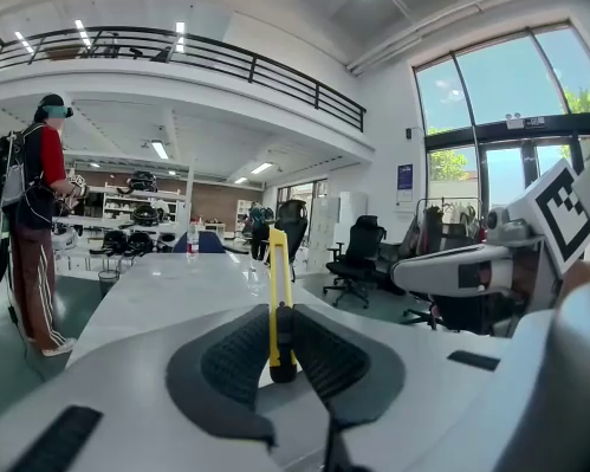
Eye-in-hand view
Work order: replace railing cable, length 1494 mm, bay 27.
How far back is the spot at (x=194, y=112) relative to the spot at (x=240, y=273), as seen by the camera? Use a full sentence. The spot at (x=194, y=112) is farther from the camera than the spot at (x=240, y=273) by 3.8 feet.
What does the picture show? A gripper's dark fingers are around a yellow and black tool above a pale table in a bright workshop.
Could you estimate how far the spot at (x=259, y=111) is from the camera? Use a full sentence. The spot at (x=259, y=111) is at a depth of 7.0 feet.
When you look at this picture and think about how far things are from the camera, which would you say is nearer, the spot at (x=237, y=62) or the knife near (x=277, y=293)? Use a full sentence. Of the two, the spot at (x=237, y=62) and the knife near (x=277, y=293), the one nearest the camera is the knife near (x=277, y=293).
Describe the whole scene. This is a bright, high-ceilinged workspace with a railed upper level and tall windows on the right. A long pale table runs through the middle, with black office chairs beyond it and a person in a headset standing on the left. In the foreground, dark gripper fingers surround a yellow and black tool.
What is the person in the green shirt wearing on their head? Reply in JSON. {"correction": "The shirt is red and dark, not green", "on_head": "a headset"}
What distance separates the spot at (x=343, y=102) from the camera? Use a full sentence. The camera is separated from the spot at (x=343, y=102) by 10.1 feet.
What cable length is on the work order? The cable length is 1494 mm.
